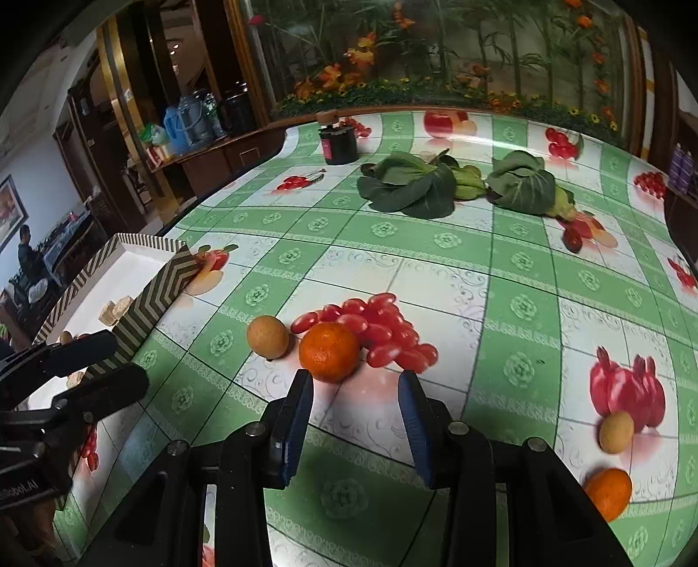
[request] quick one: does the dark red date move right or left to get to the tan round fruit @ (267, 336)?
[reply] left
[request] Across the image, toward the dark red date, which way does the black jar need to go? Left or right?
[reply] right
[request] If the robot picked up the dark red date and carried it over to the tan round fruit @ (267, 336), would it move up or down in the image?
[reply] down
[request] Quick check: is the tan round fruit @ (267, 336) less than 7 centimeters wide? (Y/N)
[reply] Y
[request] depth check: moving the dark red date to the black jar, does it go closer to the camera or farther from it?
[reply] farther
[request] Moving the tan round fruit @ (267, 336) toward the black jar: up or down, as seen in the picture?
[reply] up
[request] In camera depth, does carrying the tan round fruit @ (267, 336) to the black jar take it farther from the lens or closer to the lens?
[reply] farther
